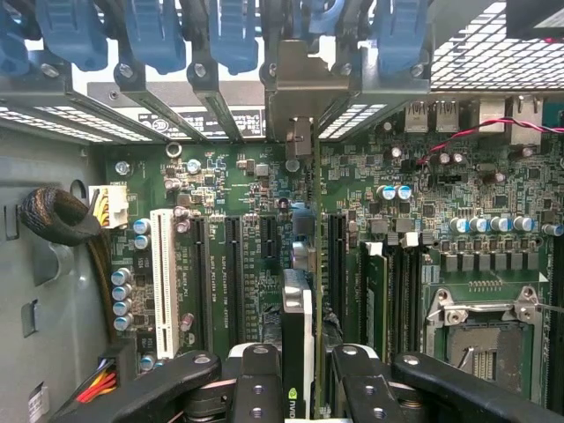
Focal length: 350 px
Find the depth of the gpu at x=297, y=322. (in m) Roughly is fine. Approx. 0.13 meters
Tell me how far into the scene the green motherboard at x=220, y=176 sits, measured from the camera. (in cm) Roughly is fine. Approx. 21 centimeters
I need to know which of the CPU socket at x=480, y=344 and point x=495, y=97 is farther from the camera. The CPU socket at x=480, y=344
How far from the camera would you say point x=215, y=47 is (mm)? Approx. 86 millimeters
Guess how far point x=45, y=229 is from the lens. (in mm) Approx. 144 millimeters
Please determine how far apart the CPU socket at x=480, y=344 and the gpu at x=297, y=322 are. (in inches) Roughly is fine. Approx. 6 inches
